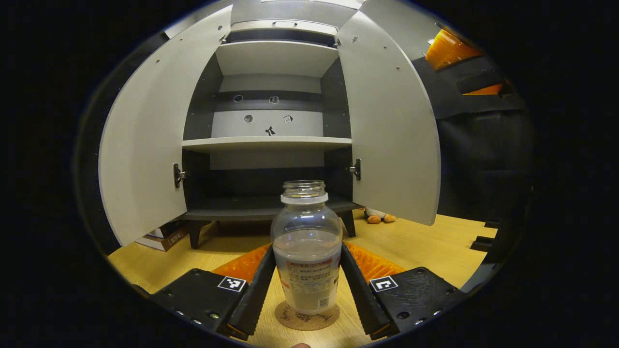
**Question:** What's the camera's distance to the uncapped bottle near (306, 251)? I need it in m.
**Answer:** around 0.098 m

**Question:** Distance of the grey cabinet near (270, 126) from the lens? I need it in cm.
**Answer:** around 57.8 cm

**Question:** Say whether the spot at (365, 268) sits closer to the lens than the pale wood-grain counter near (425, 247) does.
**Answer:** yes

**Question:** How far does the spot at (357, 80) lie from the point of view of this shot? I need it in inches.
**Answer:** around 13.1 in

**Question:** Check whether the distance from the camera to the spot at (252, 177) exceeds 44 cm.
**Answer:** yes

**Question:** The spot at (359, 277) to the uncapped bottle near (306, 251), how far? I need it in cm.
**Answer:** around 4.4 cm

